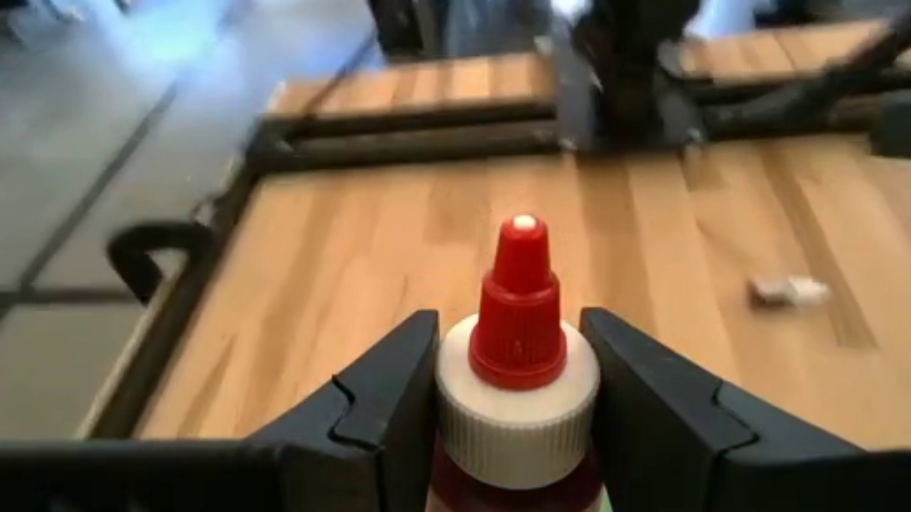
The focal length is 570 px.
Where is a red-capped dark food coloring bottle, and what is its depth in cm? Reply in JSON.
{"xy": [516, 474], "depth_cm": 8.6}
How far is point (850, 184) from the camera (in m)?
0.454
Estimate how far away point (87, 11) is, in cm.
348.4
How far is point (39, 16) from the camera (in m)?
3.374
